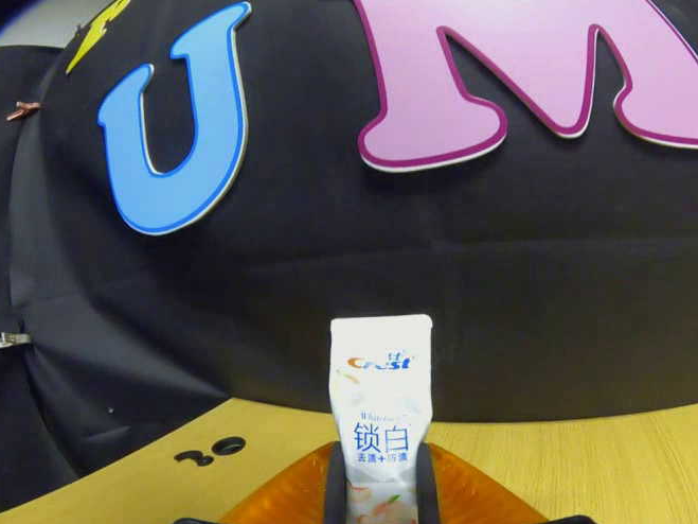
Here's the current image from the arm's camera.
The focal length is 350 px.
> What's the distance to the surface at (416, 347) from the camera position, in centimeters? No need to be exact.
Its depth is about 13 centimeters.
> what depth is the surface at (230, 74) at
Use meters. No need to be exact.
I'd estimate 0.30 meters.
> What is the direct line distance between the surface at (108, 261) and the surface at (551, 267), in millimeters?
629 millimeters or so.
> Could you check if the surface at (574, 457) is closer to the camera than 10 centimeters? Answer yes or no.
No.
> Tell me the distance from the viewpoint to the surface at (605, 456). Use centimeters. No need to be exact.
I'd say 22 centimeters.
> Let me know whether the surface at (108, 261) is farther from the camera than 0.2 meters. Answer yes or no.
Yes.
